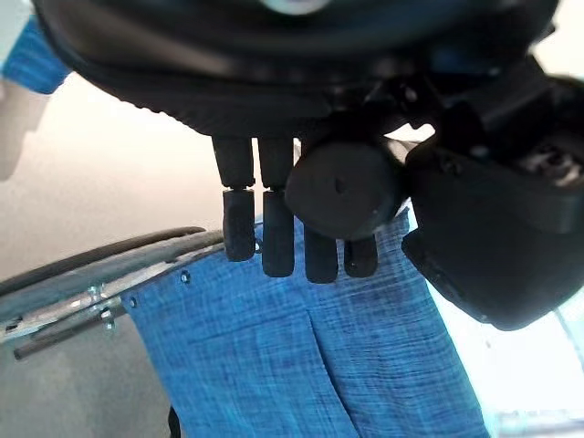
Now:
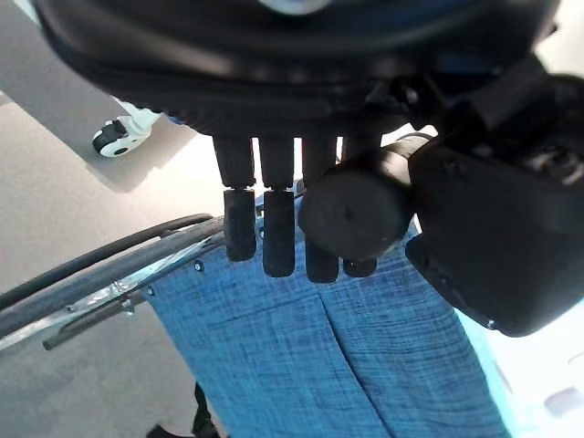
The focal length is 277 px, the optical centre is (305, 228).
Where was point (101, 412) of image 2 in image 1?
out of view
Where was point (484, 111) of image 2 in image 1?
on the gripper
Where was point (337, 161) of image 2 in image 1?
moved
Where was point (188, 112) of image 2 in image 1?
on the gripper
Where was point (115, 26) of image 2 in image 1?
on the gripper
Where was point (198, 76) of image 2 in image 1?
on the gripper
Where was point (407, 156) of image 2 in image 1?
moved
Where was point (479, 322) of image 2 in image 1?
on the gripper
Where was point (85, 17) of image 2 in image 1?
on the gripper
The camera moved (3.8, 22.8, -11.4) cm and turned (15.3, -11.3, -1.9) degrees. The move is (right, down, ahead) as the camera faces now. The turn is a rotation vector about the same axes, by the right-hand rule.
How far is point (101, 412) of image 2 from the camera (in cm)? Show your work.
In image 1: out of view, so can't triangulate
Depth by eye ≈ 59.9 cm
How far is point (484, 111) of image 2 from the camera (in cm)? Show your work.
In image 1: it moves with the camera, so can't triangulate
Depth by eye ≈ 5.4 cm
